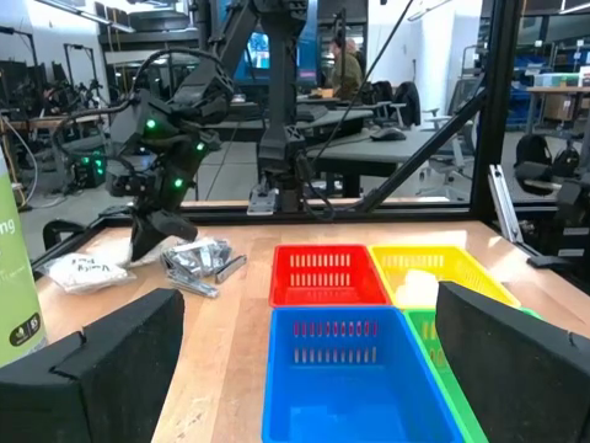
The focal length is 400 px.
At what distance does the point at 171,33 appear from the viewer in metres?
4.544

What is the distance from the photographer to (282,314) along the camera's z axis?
0.376 meters

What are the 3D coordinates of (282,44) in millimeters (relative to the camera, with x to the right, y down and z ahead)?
(-23, -295, 667)

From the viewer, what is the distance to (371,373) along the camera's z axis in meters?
0.381

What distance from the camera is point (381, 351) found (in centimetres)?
38.3

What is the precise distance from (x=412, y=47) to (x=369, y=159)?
3.299m

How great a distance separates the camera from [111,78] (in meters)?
4.544

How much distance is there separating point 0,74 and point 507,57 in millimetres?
4132

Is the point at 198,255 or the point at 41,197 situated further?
the point at 41,197

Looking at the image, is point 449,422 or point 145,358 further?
point 449,422

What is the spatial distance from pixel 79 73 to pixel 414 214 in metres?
4.767

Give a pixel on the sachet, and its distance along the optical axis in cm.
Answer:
(86, 270), 51.9 cm

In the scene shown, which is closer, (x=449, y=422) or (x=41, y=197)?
(x=449, y=422)

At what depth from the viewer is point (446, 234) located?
2.392 feet

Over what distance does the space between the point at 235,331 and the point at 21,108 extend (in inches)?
158.91

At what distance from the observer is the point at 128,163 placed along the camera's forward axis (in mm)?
503

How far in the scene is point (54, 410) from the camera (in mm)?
52

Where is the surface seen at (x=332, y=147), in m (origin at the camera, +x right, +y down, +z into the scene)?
(0.122, -0.246, 1.331)
